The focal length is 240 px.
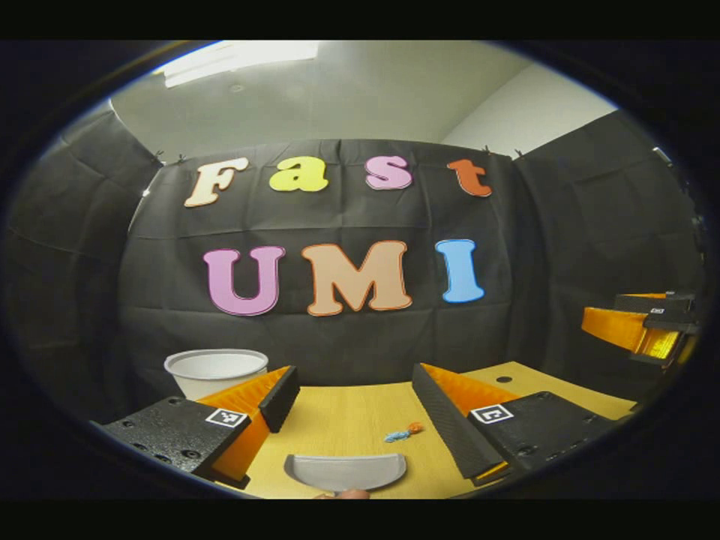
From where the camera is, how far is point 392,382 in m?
0.723

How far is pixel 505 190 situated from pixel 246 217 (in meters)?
1.066

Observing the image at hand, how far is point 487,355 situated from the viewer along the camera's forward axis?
29.07 inches

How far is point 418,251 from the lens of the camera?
78.5 centimetres

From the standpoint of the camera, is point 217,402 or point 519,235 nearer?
point 217,402

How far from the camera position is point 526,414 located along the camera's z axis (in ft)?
0.178

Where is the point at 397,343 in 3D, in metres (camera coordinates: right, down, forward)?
(0.125, 0.272, 0.739)

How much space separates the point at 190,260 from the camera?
0.741 m

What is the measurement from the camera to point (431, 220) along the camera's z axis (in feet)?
2.643

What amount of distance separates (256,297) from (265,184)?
0.485 m

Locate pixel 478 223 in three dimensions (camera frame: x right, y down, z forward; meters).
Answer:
(0.455, -0.204, 0.813)

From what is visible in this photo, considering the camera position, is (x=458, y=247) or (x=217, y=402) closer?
(x=217, y=402)

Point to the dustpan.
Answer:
(345, 472)

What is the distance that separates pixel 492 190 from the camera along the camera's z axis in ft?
2.779

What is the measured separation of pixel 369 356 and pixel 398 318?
6.81 inches

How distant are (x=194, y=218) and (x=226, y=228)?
183 millimetres

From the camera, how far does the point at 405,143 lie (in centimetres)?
87.0

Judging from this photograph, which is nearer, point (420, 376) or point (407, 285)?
point (420, 376)
